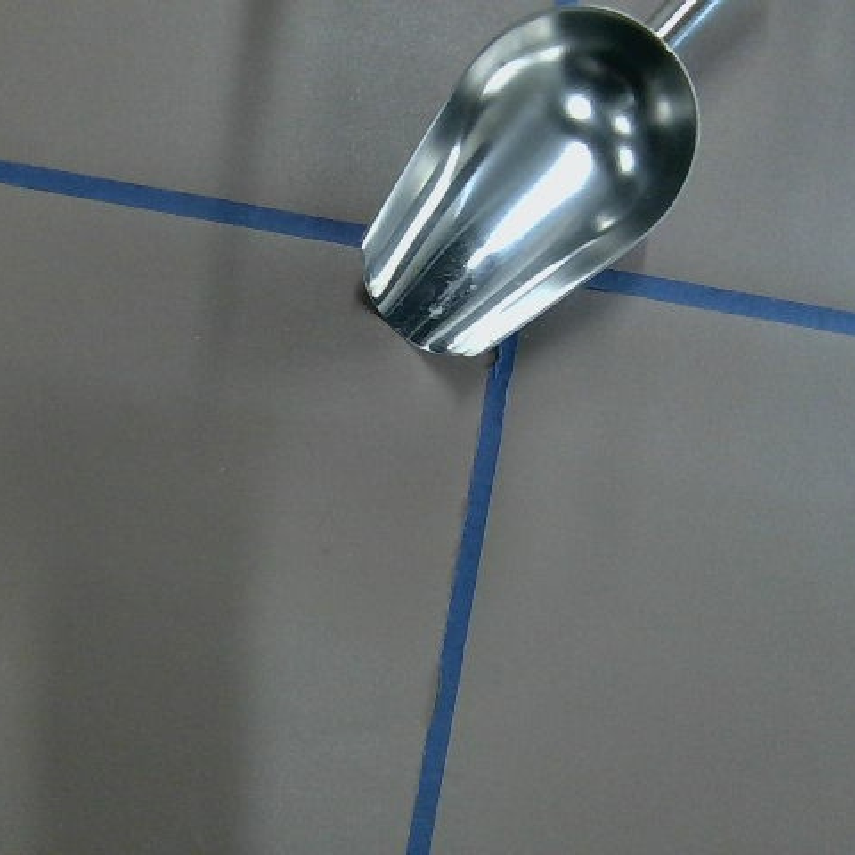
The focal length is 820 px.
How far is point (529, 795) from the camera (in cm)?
36.6
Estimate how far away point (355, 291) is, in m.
0.365
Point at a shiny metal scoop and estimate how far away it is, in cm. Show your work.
Pixel: (558, 152)
Edge pixels: (451, 100), (649, 227)
Span in the image = sqrt((649 - 451)^2 + (227 - 100)^2) = 235 px
Physical span ≈ 9.5 cm
Depth = focal length * physical span / span in the image = 820 * 9.5 / 235 = 33.1 cm
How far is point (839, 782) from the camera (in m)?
0.370
